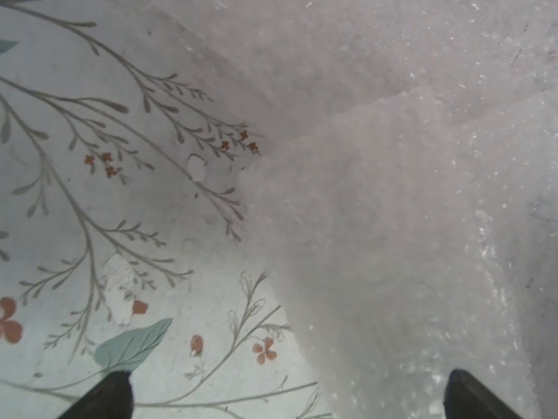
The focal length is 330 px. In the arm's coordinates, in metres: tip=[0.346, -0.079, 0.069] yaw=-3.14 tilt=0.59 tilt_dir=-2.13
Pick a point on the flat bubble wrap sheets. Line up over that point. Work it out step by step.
Flat bubble wrap sheets: pixel (384, 35)
Spot straight below the gripper: (255, 317)
Error right in the image ≈ 0.067 m
Error up in the image ≈ 0.133 m
Image right, in the arm's axes = (cos(yaw), sin(yaw)) = (cos(-3.14), sin(-3.14)) = (-1.000, -0.002)
Image up, in the arm's axes = (-sin(yaw), cos(yaw)) = (0.002, -1.000)
Move = error right * image right + error up * image up = 0.067 * (-1.000, -0.002) + 0.133 * (0.002, -1.000) = (-0.067, -0.133) m
New position = tip + move = (0.346, -0.079) + (-0.067, -0.133) = (0.279, -0.212) m
Distance to move = sqrt((-0.067)^2 + (-0.133)^2) = 0.149 m
Lined up to begin with (within 0.02 m)? 0.149 >= 0.02, so no
